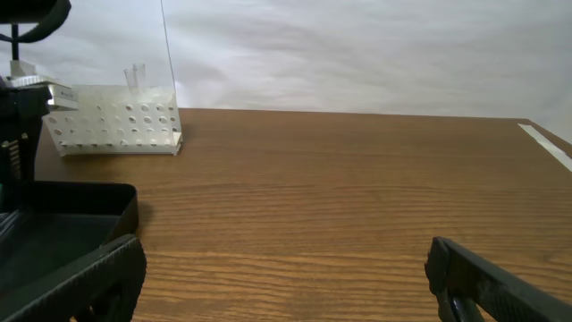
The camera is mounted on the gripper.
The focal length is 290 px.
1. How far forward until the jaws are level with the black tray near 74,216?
Approx. 0.19 m.
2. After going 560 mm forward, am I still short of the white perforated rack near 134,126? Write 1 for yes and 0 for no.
0
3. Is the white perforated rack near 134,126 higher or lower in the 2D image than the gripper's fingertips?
The white perforated rack near 134,126 is higher in the 2D image.
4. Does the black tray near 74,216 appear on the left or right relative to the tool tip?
Looks like left.
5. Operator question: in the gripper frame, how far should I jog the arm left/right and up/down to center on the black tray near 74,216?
It's 0.25 m left and 0.14 m down in the gripper's frame.
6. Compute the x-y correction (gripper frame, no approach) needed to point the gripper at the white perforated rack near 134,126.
It's 0.23 m left and 0.08 m down.
